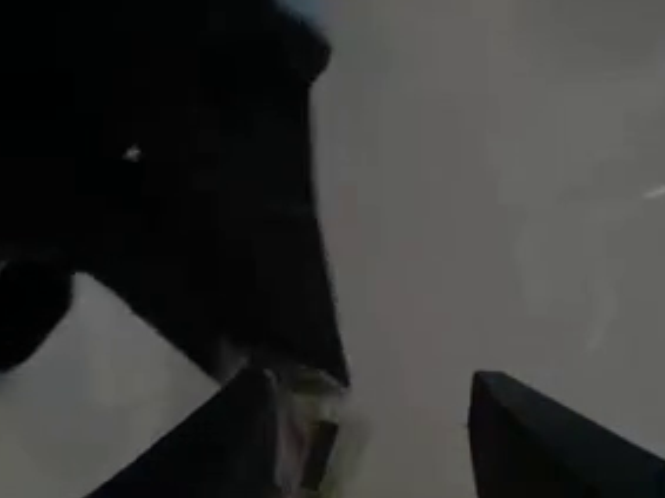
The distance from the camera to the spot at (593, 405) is 27.2 cm.
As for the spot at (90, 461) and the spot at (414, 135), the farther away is the spot at (414, 135).
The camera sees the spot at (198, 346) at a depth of 12.8 cm.
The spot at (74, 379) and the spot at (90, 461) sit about 3.8 cm from each other.
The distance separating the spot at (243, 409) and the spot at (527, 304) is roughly 23.1 cm.
